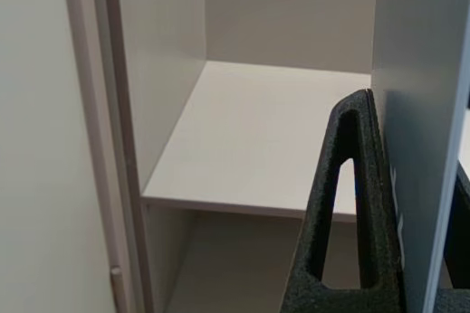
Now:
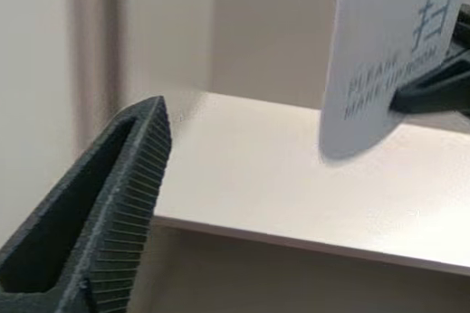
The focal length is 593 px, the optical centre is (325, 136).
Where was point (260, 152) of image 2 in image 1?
[268, 121]
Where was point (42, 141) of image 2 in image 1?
[52, 145]
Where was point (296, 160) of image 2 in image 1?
[306, 126]
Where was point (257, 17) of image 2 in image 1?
out of view
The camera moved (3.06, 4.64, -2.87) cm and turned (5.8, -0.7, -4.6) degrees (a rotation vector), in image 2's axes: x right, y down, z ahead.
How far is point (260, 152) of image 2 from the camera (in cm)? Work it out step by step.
In image 1: (268, 121)
Lens distortion: small
With the camera's turn undone = (268, 121) rotated by (-5.8, 0.7, 4.6) degrees = (274, 177)
Shift in y = 177 - 152 = 25 px
Pixels from centre = 177 - 136 = 41 px
Depth = (focal length × move down - pixels from centre × move ahead) / shift = (593 × 4.64 - 41 × (-2.87)) / 25 = (2751.52 - (-117.67)) / 25 = 2869.19 / 25 = 114.8 cm
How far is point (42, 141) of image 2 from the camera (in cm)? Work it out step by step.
In image 1: (52, 145)
Lens distortion: small
With the camera's turn undone = (52, 145) rotated by (-5.8, 0.7, 4.6) degrees = (57, 183)
Shift in y = 183 - 141 = 42 px
Pixels from centre = 183 - 136 = 47 px
Depth = (focal length × move down - pixels from centre × move ahead) / shift = (593 × 4.64 - 47 × (-2.87)) / 42 = (2751.52 - (-134.89)) / 42 = 2886.41 / 42 = 68.7 cm
